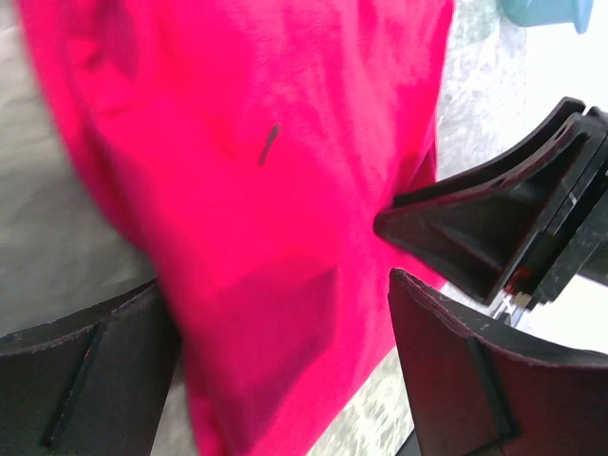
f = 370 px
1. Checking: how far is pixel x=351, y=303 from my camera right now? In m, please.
In this image, the depth of pixel x=351, y=303 is roughly 0.212 m.
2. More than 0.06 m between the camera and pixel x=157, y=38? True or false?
true
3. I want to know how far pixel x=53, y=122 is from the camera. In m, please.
Seen from the camera, pixel x=53, y=122 lies at a depth of 0.115 m.
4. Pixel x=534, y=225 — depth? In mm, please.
Pixel x=534, y=225 is at a depth of 171 mm.
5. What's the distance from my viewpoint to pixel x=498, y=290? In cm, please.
In camera coordinates, pixel x=498, y=290 has a depth of 19.1 cm.
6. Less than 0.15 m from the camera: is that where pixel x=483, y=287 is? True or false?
false
